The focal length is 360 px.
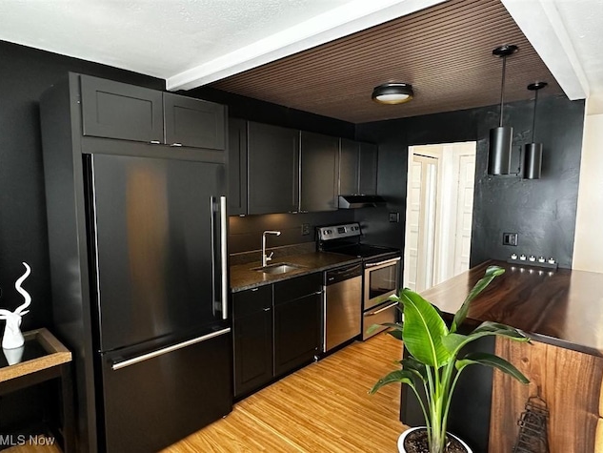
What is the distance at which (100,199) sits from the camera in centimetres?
191

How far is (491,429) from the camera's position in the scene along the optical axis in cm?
196

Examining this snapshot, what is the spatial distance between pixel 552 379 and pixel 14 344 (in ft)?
9.32

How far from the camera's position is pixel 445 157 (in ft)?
16.0

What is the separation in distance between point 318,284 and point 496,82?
2.20 metres

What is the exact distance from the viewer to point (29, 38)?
2.03m

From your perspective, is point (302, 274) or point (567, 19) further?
point (302, 274)

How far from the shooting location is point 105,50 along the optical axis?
220 centimetres

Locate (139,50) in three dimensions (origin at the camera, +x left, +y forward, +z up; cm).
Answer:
(99, 219, 108)

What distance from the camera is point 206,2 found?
163 cm

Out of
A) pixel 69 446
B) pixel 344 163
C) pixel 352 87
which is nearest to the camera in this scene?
pixel 69 446

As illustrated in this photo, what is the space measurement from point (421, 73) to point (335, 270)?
183cm

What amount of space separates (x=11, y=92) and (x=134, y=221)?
1.07 metres

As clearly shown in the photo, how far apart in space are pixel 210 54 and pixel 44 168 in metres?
1.25

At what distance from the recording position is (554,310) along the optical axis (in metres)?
2.09

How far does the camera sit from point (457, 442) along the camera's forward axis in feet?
5.81

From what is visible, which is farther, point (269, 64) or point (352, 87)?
point (352, 87)

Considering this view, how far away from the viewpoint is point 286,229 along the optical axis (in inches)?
150

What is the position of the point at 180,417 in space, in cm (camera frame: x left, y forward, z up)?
(79, 232, -124)

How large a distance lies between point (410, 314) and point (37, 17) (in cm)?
231

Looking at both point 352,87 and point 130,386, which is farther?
point 352,87

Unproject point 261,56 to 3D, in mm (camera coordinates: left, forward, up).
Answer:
(235, 2103, 998)

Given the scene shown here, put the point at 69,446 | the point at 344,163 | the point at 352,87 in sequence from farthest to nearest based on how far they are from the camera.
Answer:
the point at 344,163 → the point at 352,87 → the point at 69,446
